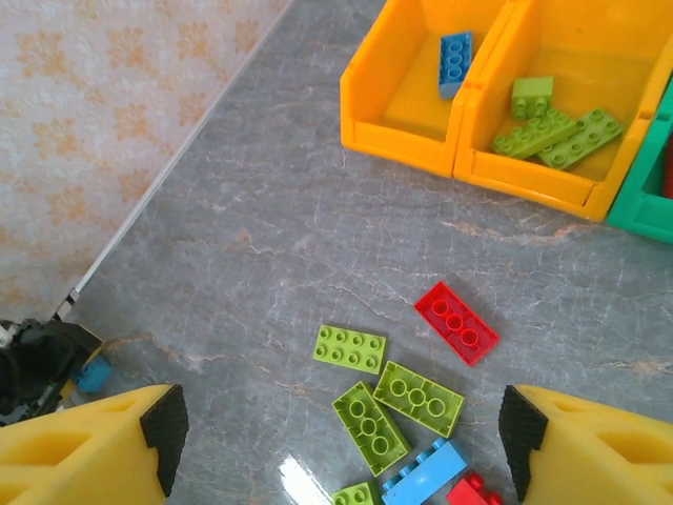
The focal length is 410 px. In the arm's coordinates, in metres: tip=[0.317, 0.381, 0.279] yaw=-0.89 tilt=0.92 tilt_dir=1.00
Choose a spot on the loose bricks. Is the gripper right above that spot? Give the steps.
Loose bricks: at (417, 399)
Where the gripper would land: (472, 415)
Offset right in the image ≈ -0.038 m
Offset up in the image ≈ 0.012 m
Image right, in the arm's axes = (cos(yaw), sin(yaw)) = (cos(-0.89), sin(-0.89)) = (0.629, -0.777)
Image up, in the arm's axes = (-sin(yaw), cos(yaw)) = (0.777, 0.629)
Move = offset right * image right + offset up * image up = -0.038 * (0.629, -0.777) + 0.012 * (0.777, 0.629) = (-0.015, 0.037) m
Goal = tip + move = (0.317, 0.381) + (-0.015, 0.037) = (0.302, 0.418) m
Length of the move = sqrt((-0.015)^2 + 0.037^2) = 0.040 m
Lined up (within 0.02 m)? 0.040 >= 0.02, so no
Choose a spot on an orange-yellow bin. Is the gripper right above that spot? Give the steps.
Orange-yellow bin: at (398, 139)
Where the gripper would land: (472, 415)
Offset right in the image ≈ -0.031 m
Offset up in the image ≈ 0.234 m
Image right, in the arm's axes = (cos(yaw), sin(yaw)) = (cos(-0.89), sin(-0.89)) = (0.629, -0.777)
Image up, in the arm's axes = (-sin(yaw), cos(yaw)) = (0.777, 0.629)
Move = offset right * image right + offset up * image up = -0.031 * (0.629, -0.777) + 0.234 * (0.777, 0.629) = (0.162, 0.171) m
Goal = tip + move = (0.317, 0.381) + (0.162, 0.171) = (0.479, 0.552) m
Length of the move = sqrt(0.162^2 + 0.171^2) = 0.236 m
Lined up (within 0.02 m)? 0.236 >= 0.02, so no
